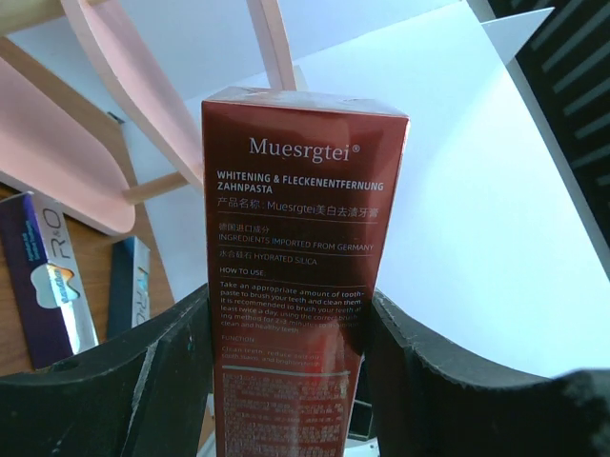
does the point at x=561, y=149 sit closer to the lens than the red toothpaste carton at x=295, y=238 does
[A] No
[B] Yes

[A] No

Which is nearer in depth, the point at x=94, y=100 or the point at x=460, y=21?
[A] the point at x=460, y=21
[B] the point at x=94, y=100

[B] the point at x=94, y=100

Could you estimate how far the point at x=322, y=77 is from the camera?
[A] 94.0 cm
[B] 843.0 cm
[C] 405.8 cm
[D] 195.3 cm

[A] 94.0 cm

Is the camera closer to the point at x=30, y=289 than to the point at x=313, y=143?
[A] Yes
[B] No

[B] No

